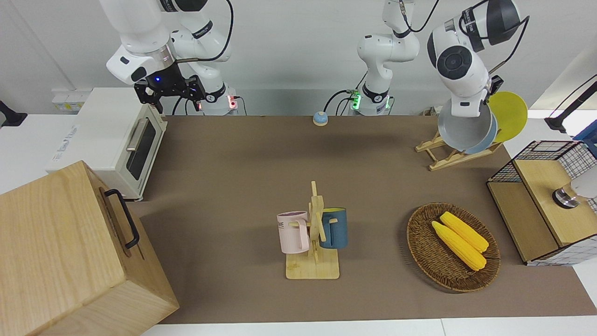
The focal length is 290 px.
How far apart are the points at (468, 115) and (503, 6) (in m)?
0.245
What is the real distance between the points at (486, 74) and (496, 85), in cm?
15.6
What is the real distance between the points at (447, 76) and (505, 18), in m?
0.152
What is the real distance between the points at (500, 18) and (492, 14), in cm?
1.8
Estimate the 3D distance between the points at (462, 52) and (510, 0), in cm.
13.9
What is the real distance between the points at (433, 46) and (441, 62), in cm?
7.7
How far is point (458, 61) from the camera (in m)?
0.618
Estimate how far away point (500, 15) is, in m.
0.597
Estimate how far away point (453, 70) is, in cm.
62.7
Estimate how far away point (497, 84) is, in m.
0.798
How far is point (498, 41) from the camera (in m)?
0.639
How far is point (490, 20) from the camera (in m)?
0.610
